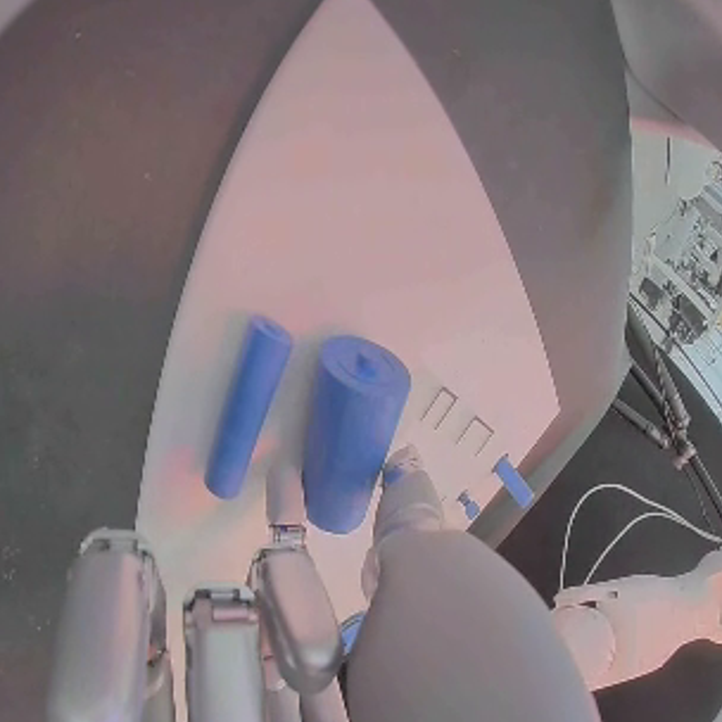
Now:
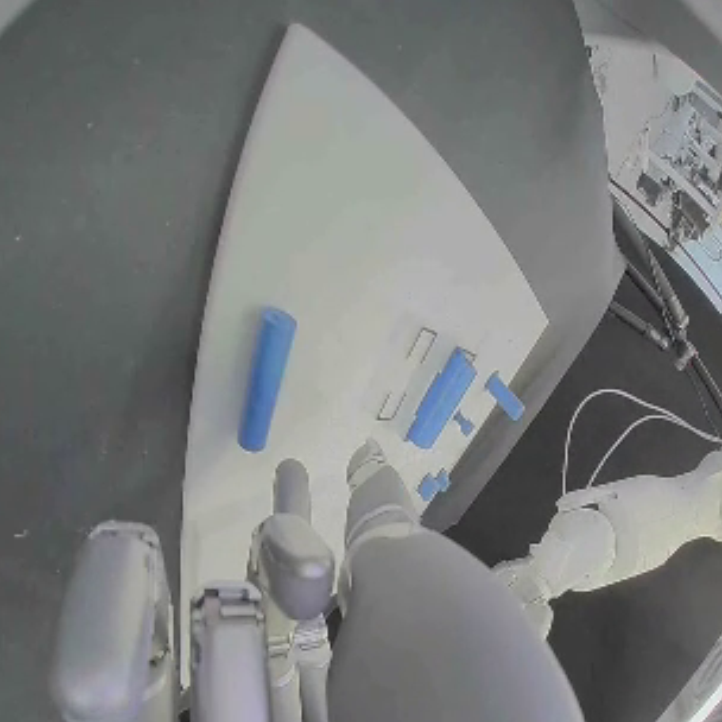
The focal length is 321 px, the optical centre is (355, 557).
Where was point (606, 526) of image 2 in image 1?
[605, 625]
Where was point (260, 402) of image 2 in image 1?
[234, 434]
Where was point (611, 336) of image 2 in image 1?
[612, 432]
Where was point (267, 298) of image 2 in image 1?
[258, 304]
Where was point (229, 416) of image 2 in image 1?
[197, 446]
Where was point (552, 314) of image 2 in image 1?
[564, 402]
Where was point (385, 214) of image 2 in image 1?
[414, 239]
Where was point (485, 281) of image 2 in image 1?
[509, 350]
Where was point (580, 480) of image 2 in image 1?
[577, 578]
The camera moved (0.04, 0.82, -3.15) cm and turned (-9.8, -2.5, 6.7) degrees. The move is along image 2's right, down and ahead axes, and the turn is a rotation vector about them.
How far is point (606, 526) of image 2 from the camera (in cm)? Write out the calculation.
In image 1: (605, 625)
Lens distortion: too large to triangulate
Depth ≈ 34.0 cm
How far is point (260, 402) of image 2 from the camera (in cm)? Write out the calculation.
In image 1: (234, 434)
Lens distortion: too large to triangulate
Depth ≈ 11.9 cm
